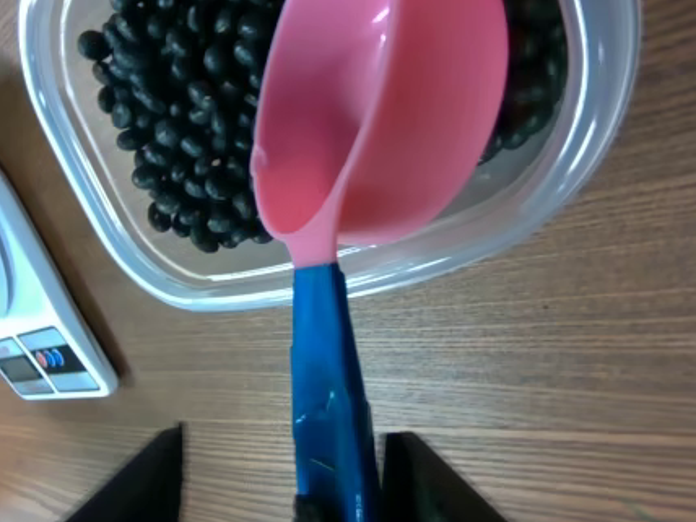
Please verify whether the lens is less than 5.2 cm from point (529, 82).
No.

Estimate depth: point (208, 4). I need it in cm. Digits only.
15.2

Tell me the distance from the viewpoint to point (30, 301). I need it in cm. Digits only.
32.9

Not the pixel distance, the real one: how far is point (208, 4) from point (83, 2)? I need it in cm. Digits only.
4.0

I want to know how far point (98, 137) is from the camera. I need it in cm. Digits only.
17.2

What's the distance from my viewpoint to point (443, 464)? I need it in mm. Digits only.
80

